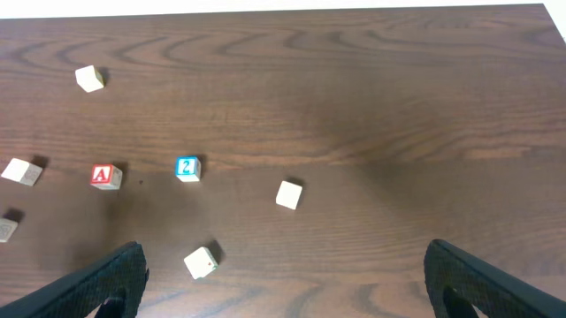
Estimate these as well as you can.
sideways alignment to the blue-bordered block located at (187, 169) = 14cm left
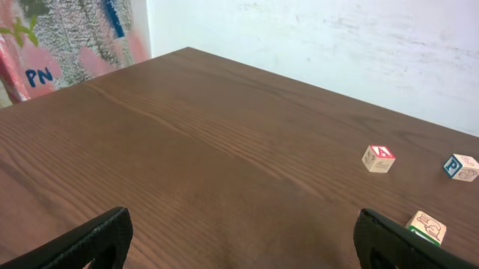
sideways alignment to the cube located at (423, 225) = 20cm right
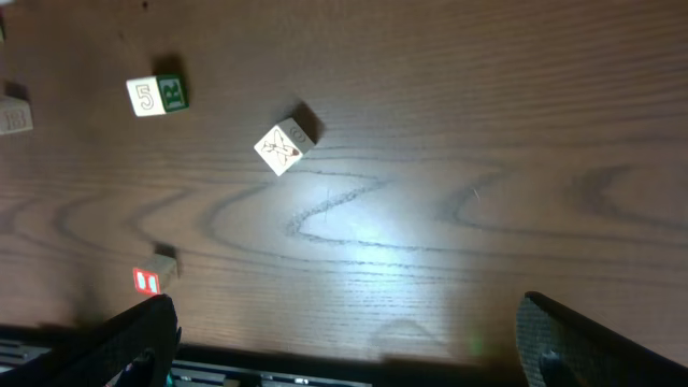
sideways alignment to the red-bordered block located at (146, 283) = 20cm left
